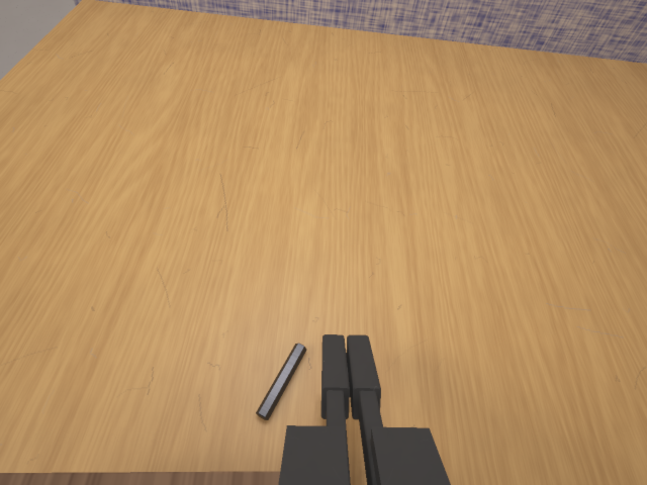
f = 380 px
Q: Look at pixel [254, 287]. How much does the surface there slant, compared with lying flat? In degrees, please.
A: 0
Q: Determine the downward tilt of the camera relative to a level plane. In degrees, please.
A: 53
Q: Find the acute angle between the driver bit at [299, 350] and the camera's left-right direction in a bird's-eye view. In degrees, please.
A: 64
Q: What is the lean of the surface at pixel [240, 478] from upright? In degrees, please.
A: 88
